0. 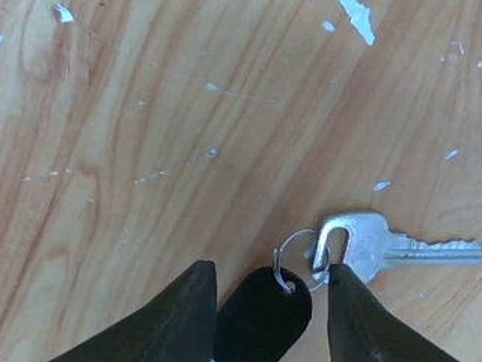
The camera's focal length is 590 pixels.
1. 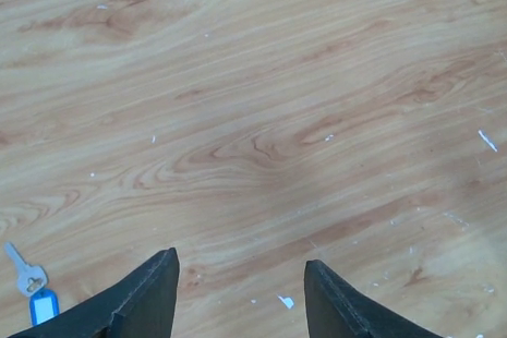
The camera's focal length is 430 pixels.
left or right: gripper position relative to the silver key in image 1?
right

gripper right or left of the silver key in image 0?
left

